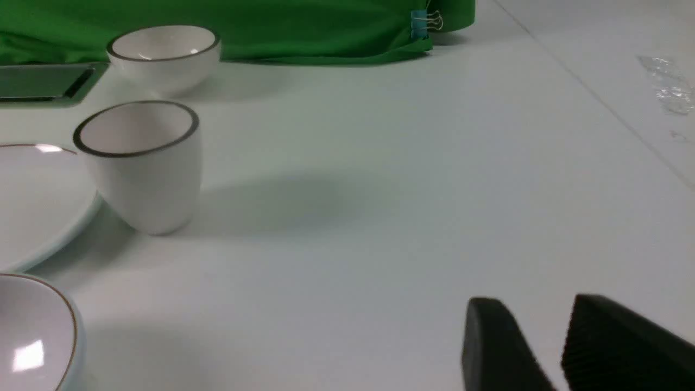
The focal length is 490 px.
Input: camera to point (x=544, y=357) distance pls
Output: 28.2 centimeters
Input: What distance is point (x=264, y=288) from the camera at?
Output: 32.3 centimeters
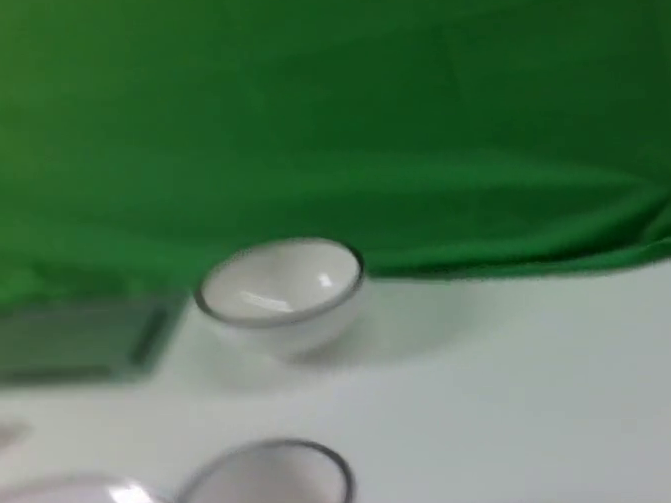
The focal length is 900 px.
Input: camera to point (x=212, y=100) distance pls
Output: 65.6 centimeters
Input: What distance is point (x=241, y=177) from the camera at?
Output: 68.2 centimeters
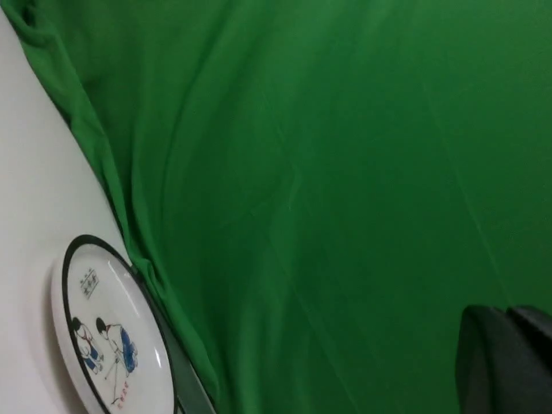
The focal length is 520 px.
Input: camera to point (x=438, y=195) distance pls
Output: 61.8 centimeters
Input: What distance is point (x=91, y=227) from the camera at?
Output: 54.3 centimeters
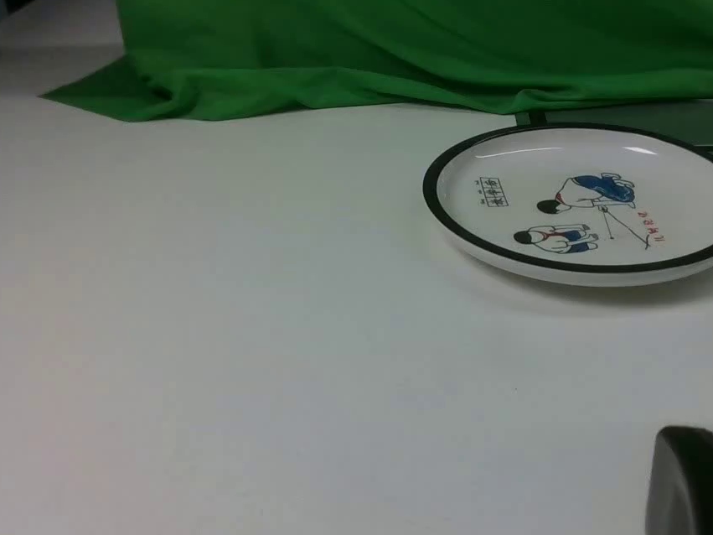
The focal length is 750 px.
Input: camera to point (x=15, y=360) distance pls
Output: 37.8 centimeters
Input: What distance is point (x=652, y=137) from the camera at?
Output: 49.1 centimeters
